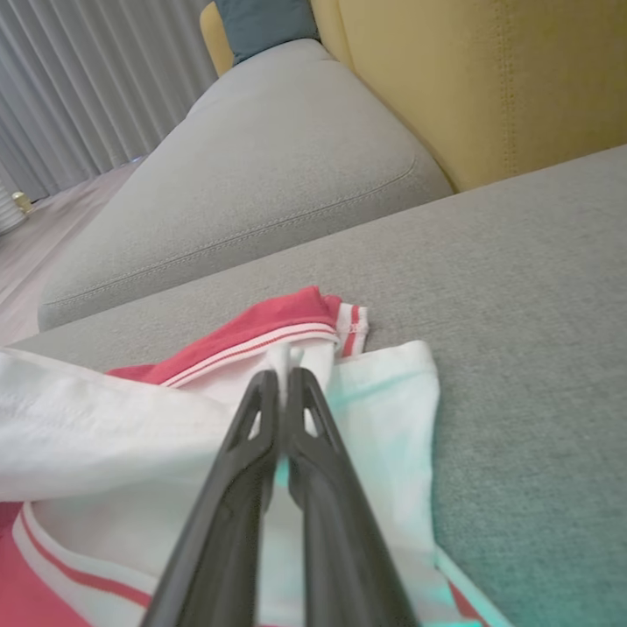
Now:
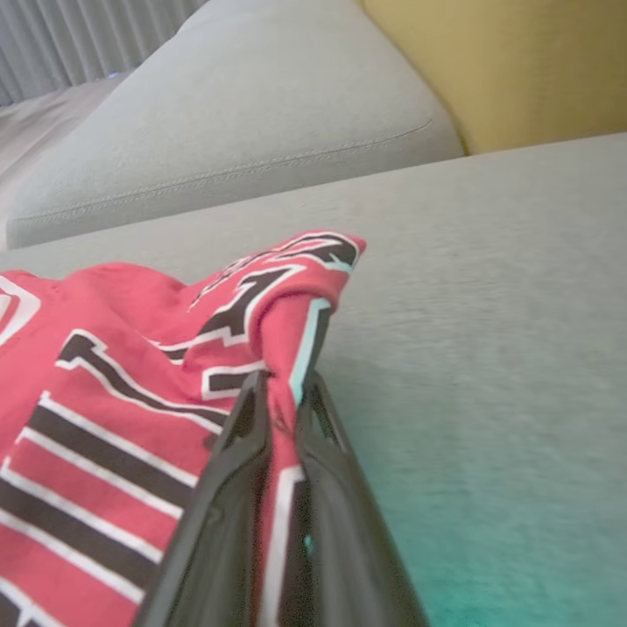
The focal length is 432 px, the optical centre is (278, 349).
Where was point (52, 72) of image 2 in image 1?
[82, 164]
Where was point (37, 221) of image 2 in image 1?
[63, 303]
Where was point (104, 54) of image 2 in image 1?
[127, 143]
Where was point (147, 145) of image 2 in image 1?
[156, 224]
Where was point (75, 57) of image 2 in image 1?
[102, 148]
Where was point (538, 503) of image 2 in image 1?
[482, 537]
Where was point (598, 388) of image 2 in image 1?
[544, 415]
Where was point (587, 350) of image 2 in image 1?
[534, 379]
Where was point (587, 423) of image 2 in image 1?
[531, 452]
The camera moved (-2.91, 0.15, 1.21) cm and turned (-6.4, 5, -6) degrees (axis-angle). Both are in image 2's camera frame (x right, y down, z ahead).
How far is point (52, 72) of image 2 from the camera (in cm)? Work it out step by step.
In image 1: (82, 164)
Lens distortion: small
Corrected for the turn = (82, 164) rotated by (6.4, -5, 6) degrees = (46, 69)
Disparity in x = 46 - 52 = -6 px, too small to triangulate
Depth by eye ≈ 317.2 cm
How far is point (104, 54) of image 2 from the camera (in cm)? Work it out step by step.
In image 1: (127, 143)
Lens distortion: small
Corrected for the turn = (127, 143) rotated by (6.4, -5, 6) degrees = (99, 53)
Disparity in x = 99 - 104 = -5 px, too small to triangulate
Depth by eye ≈ 308.6 cm
